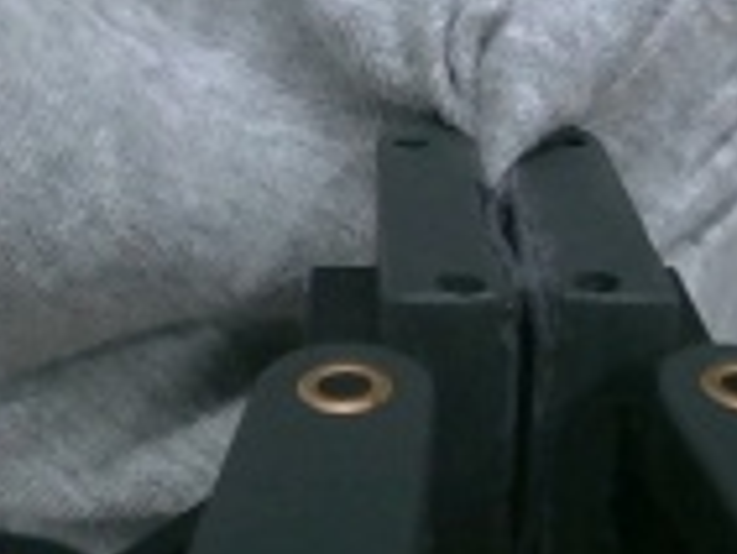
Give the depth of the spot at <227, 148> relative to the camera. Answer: 121 mm
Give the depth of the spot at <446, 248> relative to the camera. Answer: 87 mm
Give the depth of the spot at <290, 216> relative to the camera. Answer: 121 mm
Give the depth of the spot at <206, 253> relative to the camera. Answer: 119 mm
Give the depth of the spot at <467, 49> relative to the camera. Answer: 114 mm
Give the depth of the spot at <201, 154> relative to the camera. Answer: 120 mm
